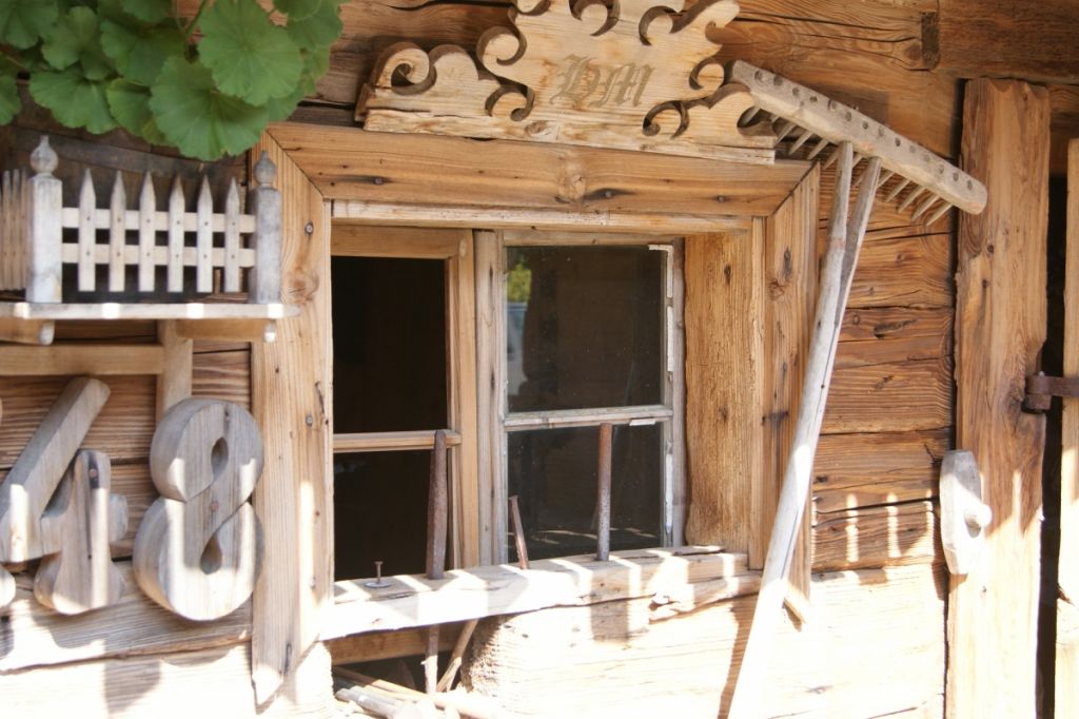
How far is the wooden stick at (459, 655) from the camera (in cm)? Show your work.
Edge pixels: (471, 620), (441, 692)
Real size ≈ 18.4 cm
Size in pixels = √((471 - 441)² + (692 - 620)²) = 78 px
Focal length ≈ 1090 px
Depth = focal length · real size / size in pixels = 1090 · 18.4 / 78 = 257.1 cm
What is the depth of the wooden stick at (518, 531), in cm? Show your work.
Edge pixels: (511, 496), (524, 569)
Real size ≈ 17.4 cm
Size in pixels = √((524 - 511)² + (569 - 496)²) = 74 px
Depth = focal length · real size / size in pixels = 1090 · 17.4 / 74 = 256.3 cm
